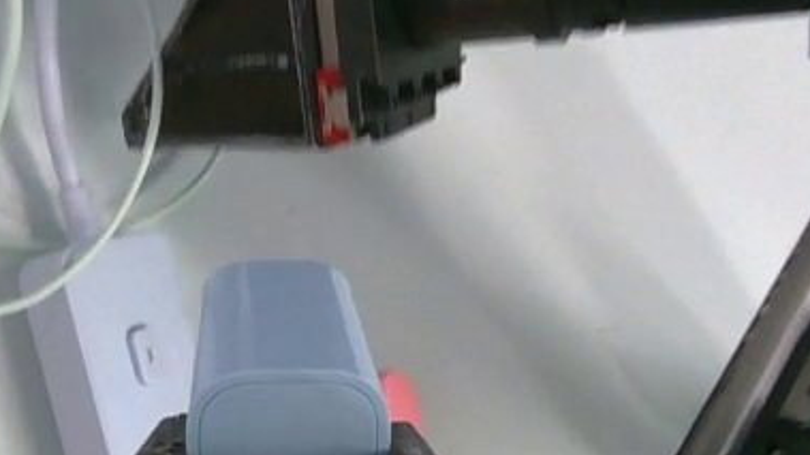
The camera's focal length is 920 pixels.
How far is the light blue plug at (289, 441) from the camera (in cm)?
12.8
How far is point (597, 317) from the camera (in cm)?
43.5
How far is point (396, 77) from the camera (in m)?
0.243
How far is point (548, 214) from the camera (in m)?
0.418
